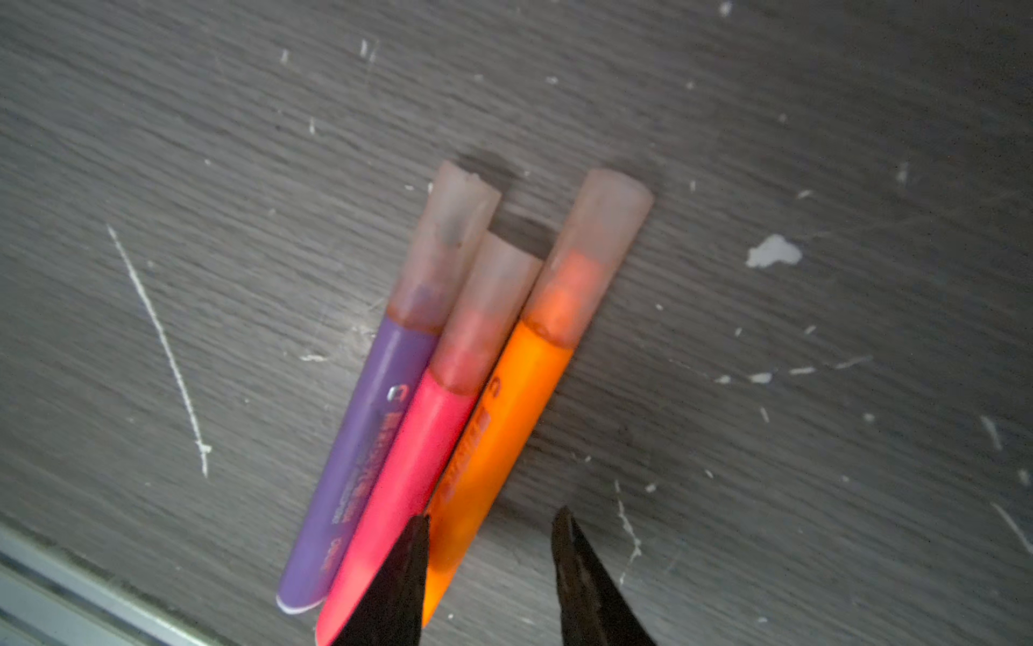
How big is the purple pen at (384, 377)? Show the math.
Physical size ≈ 13.0 cm
Edge pixels: (284, 611), (473, 174)
Size in the image = √((473 - 284)² + (611 - 174)²) = 476 px
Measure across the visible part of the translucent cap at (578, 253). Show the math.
Physical size ≈ 1.5 cm
Edge pixels: (556, 242), (615, 272)
Size in the image = √((615 - 556)² + (272 - 242)²) = 66 px
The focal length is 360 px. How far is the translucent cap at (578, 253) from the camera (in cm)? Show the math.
Depth = focal length · physical size / size in the image = 360 · 1.5 / 66 = 8.2 cm
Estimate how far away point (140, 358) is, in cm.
11.7
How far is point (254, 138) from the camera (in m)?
0.096
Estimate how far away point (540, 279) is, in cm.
8.4
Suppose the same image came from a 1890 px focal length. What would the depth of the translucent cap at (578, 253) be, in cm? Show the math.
Depth = focal length · physical size / size in the image = 1890 · 1.5 / 66 = 43.0 cm
